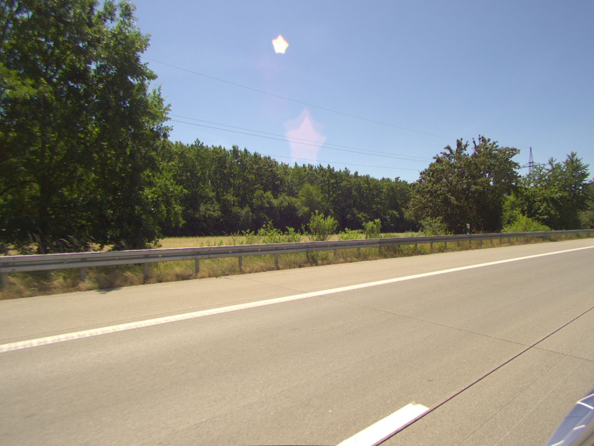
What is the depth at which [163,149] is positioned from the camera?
73.1 metres

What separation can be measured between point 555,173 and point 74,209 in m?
50.1

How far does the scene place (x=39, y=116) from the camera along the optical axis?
34.4ft

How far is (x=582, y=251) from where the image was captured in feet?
54.8

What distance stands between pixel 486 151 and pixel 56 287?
30981 millimetres

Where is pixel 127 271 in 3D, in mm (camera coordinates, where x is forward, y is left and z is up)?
(8396, 3875, -1072)

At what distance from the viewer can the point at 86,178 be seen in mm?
17016

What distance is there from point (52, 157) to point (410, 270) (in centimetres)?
1205

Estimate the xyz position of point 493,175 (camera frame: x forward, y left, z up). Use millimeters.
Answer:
(31151, -16562, 3875)

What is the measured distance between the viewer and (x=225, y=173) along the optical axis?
79649mm

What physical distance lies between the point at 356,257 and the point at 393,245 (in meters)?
3.39

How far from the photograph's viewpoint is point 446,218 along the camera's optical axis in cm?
2938

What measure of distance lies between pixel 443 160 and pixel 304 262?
936 inches

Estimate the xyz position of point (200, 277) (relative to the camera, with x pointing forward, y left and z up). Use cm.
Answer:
(920, 241, -130)

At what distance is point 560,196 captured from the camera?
41553 mm

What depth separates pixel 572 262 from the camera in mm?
12607

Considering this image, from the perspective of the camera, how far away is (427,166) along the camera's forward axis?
33.7 m

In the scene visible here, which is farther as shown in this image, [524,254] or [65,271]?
[524,254]

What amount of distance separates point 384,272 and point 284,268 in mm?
2814

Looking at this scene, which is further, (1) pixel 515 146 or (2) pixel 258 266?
(1) pixel 515 146

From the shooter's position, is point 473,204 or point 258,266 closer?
point 258,266

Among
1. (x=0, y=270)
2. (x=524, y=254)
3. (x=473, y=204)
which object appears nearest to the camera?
(x=0, y=270)

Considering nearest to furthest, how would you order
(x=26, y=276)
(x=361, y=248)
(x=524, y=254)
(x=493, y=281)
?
(x=26, y=276), (x=493, y=281), (x=361, y=248), (x=524, y=254)
